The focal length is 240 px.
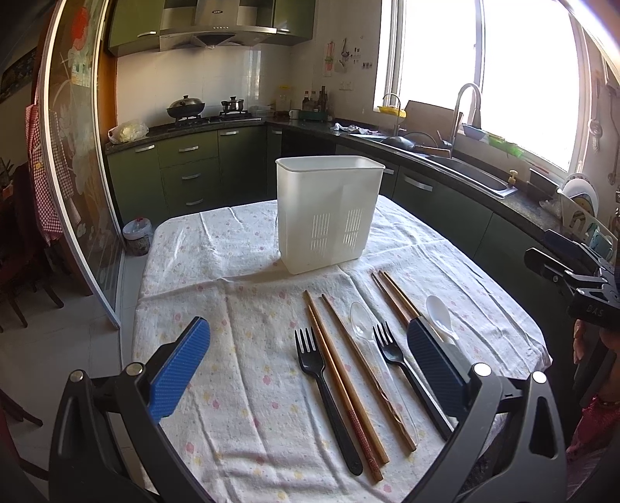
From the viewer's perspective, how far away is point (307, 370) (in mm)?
228

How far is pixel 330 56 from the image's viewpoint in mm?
1551

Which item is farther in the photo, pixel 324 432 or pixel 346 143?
pixel 346 143

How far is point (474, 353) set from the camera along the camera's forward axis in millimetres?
242

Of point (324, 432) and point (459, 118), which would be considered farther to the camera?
point (459, 118)

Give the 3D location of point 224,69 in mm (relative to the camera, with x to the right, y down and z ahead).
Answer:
(-795, -1752, 1660)

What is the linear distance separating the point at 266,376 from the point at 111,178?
1847 mm

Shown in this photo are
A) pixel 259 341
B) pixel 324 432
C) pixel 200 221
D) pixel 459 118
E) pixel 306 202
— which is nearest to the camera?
pixel 324 432

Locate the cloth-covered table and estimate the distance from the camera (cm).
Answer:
[233, 247], 40.0 cm

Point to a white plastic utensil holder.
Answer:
[328, 212]

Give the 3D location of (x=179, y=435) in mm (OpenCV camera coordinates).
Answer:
(-121, 172, 150)

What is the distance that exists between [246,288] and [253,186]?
5.993 feet

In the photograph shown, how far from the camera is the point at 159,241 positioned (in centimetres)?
40.4

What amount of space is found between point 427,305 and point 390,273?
3.55 inches

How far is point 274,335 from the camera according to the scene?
0.267 m

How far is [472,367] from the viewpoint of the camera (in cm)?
6.1

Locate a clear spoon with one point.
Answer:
(362, 319)

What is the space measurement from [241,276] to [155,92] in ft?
7.315

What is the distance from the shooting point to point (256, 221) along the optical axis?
478 mm

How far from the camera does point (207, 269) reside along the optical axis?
349 millimetres
